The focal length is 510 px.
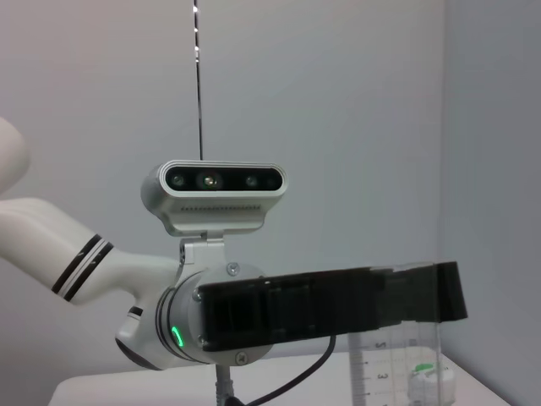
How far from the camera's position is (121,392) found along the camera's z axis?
709mm

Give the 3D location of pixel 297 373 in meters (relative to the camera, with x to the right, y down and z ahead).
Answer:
(0.033, 0.251, 0.766)

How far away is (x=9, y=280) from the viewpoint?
28.89 inches

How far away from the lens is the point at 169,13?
0.73 metres

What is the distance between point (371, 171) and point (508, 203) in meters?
0.22

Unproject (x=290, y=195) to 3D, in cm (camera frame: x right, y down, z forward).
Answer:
(2.3, -1.4, 80.4)

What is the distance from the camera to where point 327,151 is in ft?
2.65

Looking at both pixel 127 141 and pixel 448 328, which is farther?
pixel 448 328

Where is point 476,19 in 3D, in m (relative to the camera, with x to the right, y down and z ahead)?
(0.283, -0.262, 0.729)

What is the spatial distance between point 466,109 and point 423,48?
0.13 meters

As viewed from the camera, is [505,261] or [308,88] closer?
[505,261]

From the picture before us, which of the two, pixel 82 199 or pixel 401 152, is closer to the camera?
pixel 82 199

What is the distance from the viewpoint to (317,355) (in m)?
0.83

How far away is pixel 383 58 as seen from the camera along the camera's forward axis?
0.80 m

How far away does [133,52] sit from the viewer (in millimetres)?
726

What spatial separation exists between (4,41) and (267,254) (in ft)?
1.56

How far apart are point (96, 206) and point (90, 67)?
19.6 centimetres

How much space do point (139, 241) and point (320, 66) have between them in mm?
381

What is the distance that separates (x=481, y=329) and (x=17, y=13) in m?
0.78

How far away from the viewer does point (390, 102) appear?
815mm

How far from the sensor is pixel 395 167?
832mm
